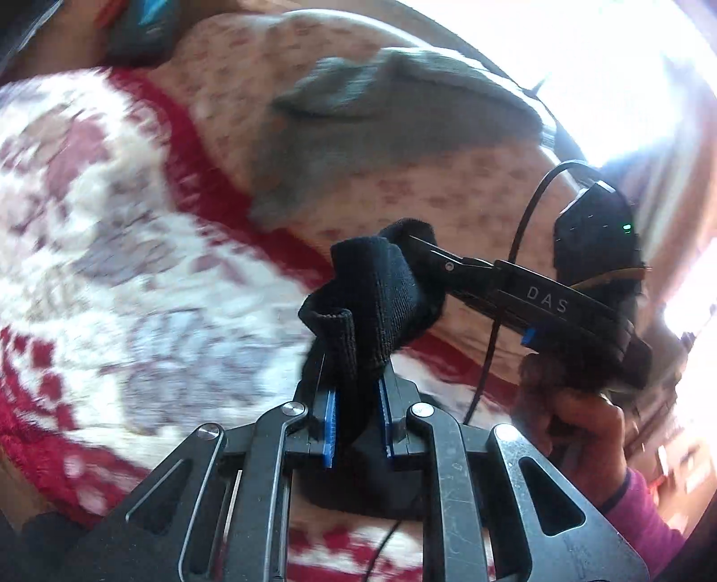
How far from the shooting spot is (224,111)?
16.08 inches

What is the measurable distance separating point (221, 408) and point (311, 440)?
14.5 cm

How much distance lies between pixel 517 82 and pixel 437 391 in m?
0.78

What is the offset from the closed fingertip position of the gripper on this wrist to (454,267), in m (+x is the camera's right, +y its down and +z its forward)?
(0.053, -0.048, 0.010)

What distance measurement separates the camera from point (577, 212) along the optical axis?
142 millimetres

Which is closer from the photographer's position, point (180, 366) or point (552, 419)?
point (552, 419)

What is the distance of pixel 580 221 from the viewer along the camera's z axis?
138 millimetres

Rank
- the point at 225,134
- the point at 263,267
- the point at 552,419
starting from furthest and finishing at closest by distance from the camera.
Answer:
the point at 225,134 > the point at 263,267 > the point at 552,419

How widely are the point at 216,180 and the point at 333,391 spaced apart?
0.45 metres

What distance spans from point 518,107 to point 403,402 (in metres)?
0.69

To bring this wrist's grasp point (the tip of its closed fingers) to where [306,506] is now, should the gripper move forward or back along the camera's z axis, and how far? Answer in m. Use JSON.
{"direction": "forward", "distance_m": 0.031}

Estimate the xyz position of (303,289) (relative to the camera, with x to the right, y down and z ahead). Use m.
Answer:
(-0.070, -0.004, 0.371)

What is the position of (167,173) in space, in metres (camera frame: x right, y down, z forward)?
(-0.281, -0.179, 0.314)

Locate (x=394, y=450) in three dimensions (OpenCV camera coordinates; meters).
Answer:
(0.011, 0.044, 0.067)

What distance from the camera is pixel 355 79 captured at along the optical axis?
15.39 inches

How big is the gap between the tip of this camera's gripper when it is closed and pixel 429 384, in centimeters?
30.0

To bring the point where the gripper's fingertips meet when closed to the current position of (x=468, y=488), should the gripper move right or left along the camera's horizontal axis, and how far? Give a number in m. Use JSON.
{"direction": "right", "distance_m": 0.027}

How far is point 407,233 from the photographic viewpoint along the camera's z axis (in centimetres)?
16.1

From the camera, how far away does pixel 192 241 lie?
0.31 m

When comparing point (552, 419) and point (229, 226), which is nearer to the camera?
point (552, 419)

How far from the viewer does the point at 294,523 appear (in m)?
0.15

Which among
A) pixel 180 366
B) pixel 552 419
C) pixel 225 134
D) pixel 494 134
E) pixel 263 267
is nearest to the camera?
pixel 552 419

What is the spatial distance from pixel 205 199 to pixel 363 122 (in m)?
0.30

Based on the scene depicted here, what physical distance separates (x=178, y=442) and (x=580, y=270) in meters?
0.29

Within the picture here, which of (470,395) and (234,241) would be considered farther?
(470,395)

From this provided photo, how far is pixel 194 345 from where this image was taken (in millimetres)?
204

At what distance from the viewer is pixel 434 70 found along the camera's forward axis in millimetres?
403
